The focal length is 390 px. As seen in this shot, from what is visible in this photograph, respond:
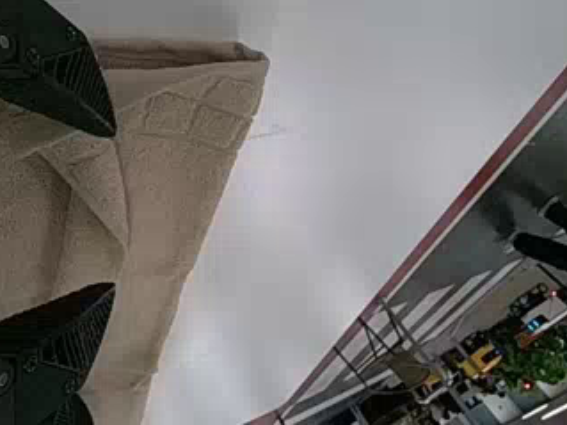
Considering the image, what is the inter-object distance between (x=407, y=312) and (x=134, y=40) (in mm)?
5002

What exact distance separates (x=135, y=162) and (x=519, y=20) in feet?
1.212

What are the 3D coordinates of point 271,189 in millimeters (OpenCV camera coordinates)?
(-12, -22, 368)

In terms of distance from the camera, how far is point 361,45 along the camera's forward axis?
298 mm

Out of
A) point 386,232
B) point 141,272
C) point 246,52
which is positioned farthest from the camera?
point 386,232

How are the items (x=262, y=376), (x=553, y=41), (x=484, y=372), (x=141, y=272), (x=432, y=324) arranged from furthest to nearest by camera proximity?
(x=484, y=372) → (x=432, y=324) → (x=262, y=376) → (x=553, y=41) → (x=141, y=272)

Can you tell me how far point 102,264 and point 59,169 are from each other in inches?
3.69

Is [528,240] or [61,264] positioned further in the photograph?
[528,240]

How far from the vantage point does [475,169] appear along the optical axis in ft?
1.824

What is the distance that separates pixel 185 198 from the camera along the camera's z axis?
0.288 m

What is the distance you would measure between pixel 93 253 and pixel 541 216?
5447 millimetres

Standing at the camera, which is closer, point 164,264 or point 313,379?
point 164,264

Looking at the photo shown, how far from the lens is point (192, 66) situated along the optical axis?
229mm

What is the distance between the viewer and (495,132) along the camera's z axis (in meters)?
0.506

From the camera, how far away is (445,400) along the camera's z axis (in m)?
8.549

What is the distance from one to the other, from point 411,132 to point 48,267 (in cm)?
36.1

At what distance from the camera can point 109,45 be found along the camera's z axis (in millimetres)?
209

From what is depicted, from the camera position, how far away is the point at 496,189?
10.732ft

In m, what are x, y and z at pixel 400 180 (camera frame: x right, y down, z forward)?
(0.142, -0.039, 0.478)

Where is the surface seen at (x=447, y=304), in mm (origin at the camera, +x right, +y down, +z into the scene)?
(2308, 1310, 5611)

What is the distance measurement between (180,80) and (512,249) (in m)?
5.866

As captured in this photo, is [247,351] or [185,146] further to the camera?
[247,351]

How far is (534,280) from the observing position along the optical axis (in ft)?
26.072
